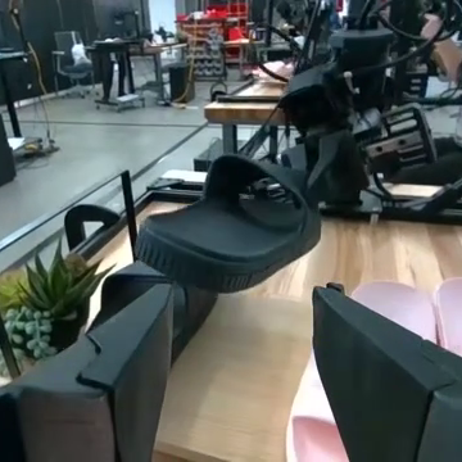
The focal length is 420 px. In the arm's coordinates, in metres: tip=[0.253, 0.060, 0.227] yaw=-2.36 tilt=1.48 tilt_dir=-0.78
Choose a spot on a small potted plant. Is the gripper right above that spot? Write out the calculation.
Small potted plant: pixel (44, 294)
Going straight down, the gripper lands: below the image
Offset right in the image ~ -0.183 m
Offset up in the image ~ 0.251 m
Image right, in the arm's axes = (cos(yaw), sin(yaw)) = (cos(-2.36), sin(-2.36)) = (-0.710, -0.704)
Image up, in the arm's axes = (-sin(yaw), cos(yaw)) = (0.704, -0.710)
Move = offset right * image right + offset up * image up = -0.183 * (-0.710, -0.704) + 0.251 * (0.704, -0.710) = (0.307, -0.049) m
Goal = tip + move = (0.253, 0.060) + (0.307, -0.049) = (0.560, 0.011) m
Length of the move = sqrt(0.307**2 + (-0.049)**2) = 0.311 m
Lined up (within 0.02 m)? 0.311 >= 0.02, so no
